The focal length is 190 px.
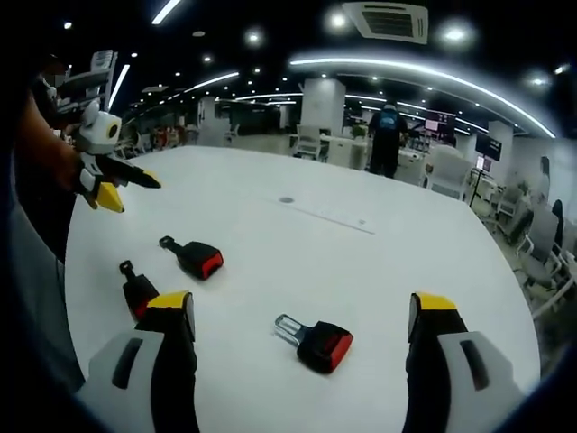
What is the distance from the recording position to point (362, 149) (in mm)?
2842

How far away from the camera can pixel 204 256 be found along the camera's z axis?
0.859 feet

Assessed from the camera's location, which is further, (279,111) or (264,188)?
(279,111)

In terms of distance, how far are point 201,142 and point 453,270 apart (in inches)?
78.83

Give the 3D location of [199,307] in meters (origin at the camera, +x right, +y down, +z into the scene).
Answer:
(-0.128, 0.127, 0.210)

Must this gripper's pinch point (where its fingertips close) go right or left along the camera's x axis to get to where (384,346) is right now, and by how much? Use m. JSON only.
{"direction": "right", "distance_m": 0.105}

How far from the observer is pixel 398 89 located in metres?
3.892

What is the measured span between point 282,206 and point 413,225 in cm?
37.9

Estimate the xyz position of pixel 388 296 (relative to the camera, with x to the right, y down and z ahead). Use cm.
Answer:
(14.4, 12.9, 24.8)

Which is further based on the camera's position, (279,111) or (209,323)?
(279,111)

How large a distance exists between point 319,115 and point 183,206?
196.41 inches

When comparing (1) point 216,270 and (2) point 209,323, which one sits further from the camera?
(1) point 216,270

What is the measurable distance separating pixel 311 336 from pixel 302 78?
6005 millimetres

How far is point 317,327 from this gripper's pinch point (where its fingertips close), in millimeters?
85

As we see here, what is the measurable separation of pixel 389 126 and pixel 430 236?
2.518 metres

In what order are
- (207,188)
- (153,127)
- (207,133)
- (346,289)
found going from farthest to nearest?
(153,127), (207,133), (207,188), (346,289)

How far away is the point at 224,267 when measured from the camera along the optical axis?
28.9cm

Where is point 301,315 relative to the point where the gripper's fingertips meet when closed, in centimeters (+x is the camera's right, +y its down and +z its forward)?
(0.5, 7.0, 9.5)

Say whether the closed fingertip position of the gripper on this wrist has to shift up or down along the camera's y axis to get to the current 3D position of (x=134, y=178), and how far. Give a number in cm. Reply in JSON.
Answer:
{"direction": "up", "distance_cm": 12.0}

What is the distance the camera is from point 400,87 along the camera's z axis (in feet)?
12.135

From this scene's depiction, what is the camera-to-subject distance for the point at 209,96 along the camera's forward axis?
5128mm

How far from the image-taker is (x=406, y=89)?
3.737 m

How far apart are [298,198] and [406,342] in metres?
0.484

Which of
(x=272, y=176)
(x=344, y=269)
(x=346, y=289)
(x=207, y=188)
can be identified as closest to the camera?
(x=346, y=289)

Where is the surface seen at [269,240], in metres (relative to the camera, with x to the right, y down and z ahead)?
(-0.050, 0.054, 0.370)

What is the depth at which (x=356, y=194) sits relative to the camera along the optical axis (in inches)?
25.98

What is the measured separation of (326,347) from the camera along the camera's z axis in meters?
0.155
